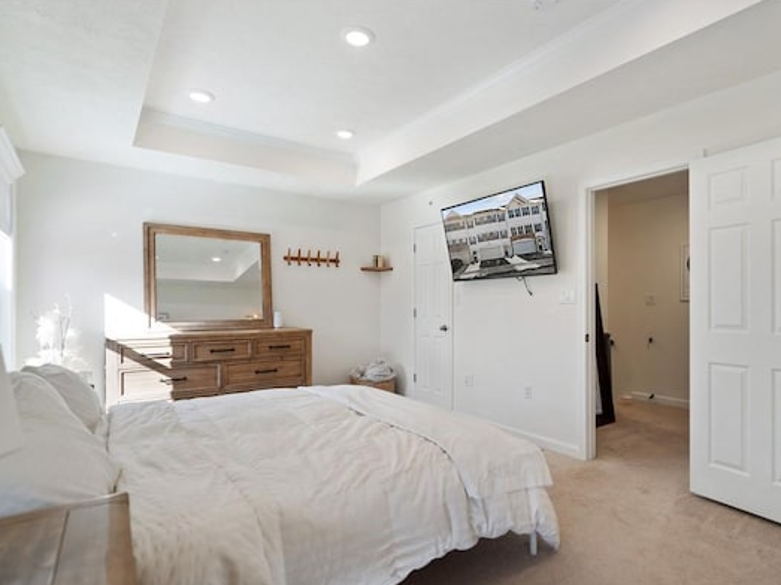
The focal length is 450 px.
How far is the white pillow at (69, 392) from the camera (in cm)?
195.2
